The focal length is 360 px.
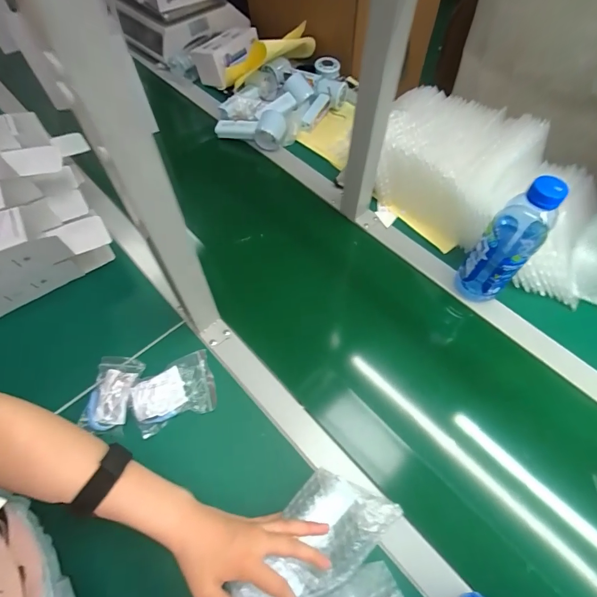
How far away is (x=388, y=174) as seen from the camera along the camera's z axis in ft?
2.12

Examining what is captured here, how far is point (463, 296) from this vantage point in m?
0.60

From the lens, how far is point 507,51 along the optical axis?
3.895 ft

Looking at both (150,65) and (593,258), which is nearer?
(593,258)

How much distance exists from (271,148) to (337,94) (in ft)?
0.73

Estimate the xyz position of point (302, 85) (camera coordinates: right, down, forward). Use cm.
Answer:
(0.9, -48.4, 82.2)

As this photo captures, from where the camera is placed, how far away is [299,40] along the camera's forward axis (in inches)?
34.28

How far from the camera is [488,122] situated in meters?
0.64

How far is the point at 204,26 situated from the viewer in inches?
36.77

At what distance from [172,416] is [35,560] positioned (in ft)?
0.63

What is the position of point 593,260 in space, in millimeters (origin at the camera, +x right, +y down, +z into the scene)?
(477, -62, 585)

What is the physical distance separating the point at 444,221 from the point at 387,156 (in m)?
0.15

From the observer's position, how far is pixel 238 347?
0.54 metres

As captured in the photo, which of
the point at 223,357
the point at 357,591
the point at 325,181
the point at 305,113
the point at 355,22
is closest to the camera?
the point at 357,591

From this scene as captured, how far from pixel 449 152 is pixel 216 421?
0.56 m

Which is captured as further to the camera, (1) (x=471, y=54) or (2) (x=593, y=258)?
(1) (x=471, y=54)

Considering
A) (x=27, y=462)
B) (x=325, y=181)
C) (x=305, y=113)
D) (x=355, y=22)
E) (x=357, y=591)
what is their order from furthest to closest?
(x=355, y=22) → (x=305, y=113) → (x=325, y=181) → (x=357, y=591) → (x=27, y=462)

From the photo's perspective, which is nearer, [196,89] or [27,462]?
[27,462]

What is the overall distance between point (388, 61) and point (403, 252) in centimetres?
31.0

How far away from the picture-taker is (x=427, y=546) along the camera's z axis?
41.6 centimetres

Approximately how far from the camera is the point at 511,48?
3.877 ft

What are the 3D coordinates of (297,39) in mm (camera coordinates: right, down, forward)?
(-2, -625, 873)

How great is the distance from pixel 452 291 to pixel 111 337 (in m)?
0.56
